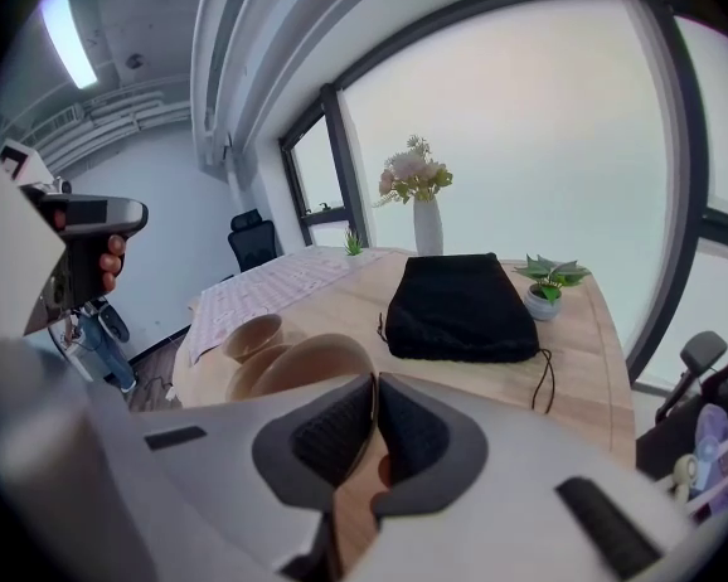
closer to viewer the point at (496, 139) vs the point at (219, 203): the point at (496, 139)
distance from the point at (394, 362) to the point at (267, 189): 205 cm
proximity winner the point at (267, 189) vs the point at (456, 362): the point at (456, 362)
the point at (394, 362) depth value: 25 cm
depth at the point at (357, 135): 101 cm
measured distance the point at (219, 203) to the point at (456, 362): 308 cm
